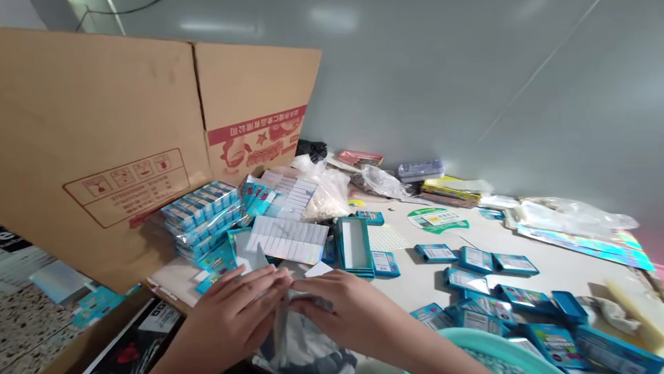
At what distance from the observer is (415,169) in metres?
1.187

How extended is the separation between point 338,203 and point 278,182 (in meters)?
0.264

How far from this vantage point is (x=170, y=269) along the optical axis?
0.561 meters

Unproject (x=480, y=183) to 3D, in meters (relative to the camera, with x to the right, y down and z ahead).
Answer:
(0.633, -0.011, 1.178)

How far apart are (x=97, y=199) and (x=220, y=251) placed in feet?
1.491

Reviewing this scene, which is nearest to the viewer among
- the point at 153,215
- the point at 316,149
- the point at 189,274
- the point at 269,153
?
the point at 153,215

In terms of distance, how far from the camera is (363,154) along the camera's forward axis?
1299mm

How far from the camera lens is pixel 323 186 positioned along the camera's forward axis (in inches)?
34.70

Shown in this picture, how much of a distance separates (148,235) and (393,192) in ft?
3.236

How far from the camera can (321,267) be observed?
66.1 cm

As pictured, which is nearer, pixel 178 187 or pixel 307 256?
pixel 178 187

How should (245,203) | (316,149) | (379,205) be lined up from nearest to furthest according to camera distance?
(245,203) < (379,205) < (316,149)

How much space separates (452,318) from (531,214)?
0.774 metres

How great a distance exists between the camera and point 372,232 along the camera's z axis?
89.8 centimetres

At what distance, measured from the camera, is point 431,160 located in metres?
1.221

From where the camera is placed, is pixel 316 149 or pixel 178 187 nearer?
pixel 178 187

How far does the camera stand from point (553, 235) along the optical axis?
3.425ft

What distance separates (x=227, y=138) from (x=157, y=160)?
221mm

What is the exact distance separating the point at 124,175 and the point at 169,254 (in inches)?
15.18

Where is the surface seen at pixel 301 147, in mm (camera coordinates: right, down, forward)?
(-173, -286, 1218)

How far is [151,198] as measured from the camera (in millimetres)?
427

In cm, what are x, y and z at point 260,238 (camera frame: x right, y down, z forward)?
(-23.8, 22.8, 68.4)

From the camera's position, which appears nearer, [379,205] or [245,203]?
[245,203]
